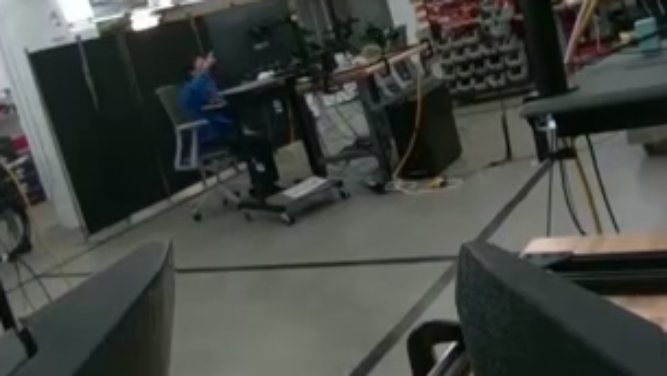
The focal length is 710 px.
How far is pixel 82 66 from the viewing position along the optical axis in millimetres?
5097

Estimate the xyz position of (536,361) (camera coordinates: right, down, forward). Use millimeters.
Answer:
(23, 20, 86)

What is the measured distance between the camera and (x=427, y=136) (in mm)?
4898

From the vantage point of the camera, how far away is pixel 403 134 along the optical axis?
16.265ft

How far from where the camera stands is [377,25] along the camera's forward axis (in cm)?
570.5

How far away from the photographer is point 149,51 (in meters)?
5.349

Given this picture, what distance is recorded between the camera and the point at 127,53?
5.271 meters

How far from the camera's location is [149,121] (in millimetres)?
5410

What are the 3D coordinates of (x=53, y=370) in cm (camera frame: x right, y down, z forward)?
(-2.6, 1.7, 6.4)

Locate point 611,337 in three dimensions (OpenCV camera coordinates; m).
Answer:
(0.028, 0.015, 0.077)

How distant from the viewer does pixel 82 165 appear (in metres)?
5.116

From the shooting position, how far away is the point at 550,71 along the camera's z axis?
1.231 m
